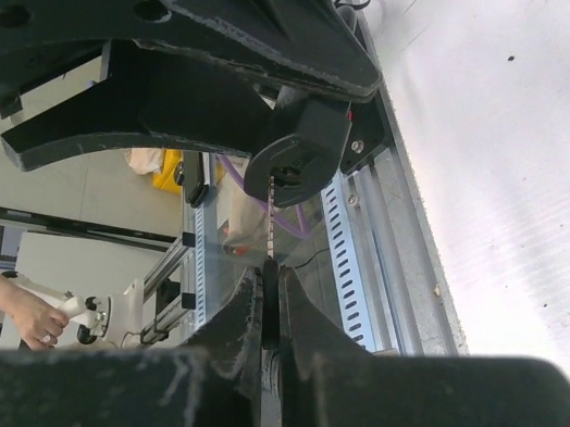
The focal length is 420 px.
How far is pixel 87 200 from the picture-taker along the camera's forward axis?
8.339 ft

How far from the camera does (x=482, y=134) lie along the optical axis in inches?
12.95

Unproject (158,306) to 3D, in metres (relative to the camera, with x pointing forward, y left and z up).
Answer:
(0.934, 0.283, -0.209)

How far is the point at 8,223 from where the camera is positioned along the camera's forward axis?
2271 millimetres

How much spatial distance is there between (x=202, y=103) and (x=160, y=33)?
0.228 ft

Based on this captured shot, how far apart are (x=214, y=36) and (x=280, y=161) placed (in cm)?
5.0

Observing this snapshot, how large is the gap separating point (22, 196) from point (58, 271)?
0.478m

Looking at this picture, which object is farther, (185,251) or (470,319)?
(185,251)

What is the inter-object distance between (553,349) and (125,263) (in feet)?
8.316

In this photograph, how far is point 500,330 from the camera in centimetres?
28.6

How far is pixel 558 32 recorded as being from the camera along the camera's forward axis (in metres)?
0.295

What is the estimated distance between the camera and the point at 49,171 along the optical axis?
8.146 ft

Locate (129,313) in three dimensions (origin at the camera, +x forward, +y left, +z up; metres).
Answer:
(0.940, 0.350, -0.226)

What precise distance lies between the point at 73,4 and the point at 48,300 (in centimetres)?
98.1

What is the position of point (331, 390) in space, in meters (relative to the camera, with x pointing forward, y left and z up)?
(0.032, -0.004, -0.014)

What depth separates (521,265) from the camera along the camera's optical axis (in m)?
0.284

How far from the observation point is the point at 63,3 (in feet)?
0.331

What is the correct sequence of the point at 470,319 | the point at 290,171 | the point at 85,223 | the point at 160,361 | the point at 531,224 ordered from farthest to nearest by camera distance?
the point at 85,223
the point at 470,319
the point at 531,224
the point at 290,171
the point at 160,361

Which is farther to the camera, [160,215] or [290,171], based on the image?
[160,215]

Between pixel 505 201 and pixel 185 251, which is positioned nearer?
pixel 505 201

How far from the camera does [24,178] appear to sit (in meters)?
2.391

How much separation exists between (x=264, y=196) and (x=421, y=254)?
0.221 m

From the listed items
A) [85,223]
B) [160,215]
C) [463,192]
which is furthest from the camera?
[160,215]
